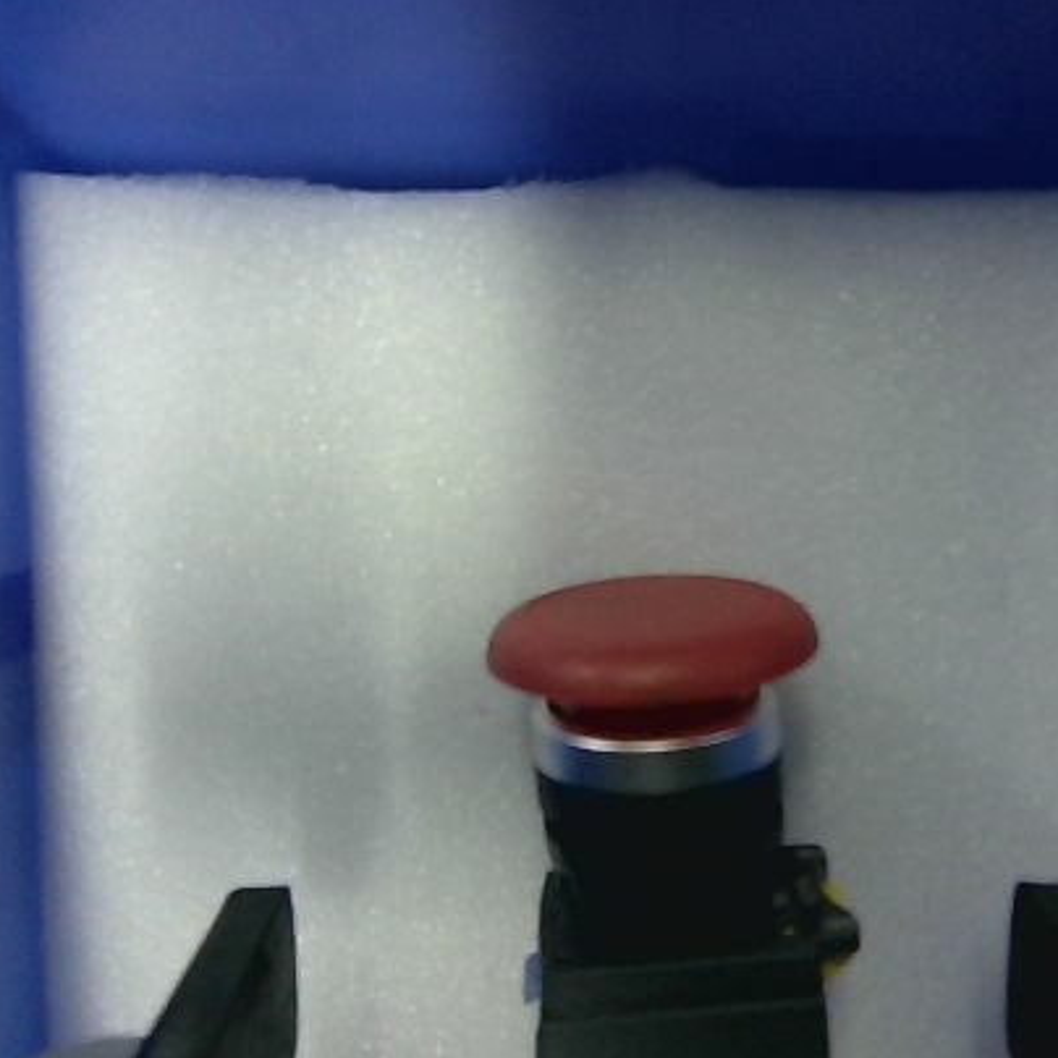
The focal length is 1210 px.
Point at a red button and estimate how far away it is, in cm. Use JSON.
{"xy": [658, 656], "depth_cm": 13.0}
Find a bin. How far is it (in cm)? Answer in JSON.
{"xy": [839, 17], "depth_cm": 13.6}
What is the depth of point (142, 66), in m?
0.144
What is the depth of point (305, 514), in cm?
16.4
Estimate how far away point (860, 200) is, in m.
0.160
